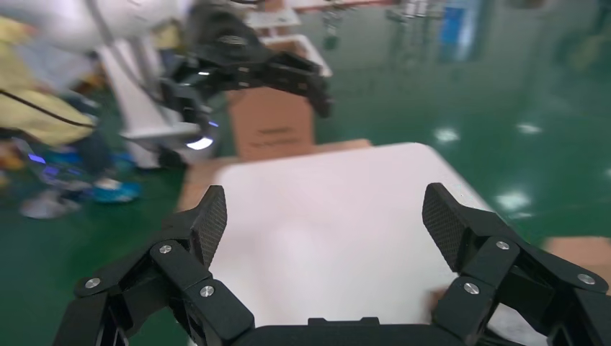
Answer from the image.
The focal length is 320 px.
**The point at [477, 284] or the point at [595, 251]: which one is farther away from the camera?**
The point at [595, 251].

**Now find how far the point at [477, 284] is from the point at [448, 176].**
71.9 cm.

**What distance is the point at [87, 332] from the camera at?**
7.3 cm.

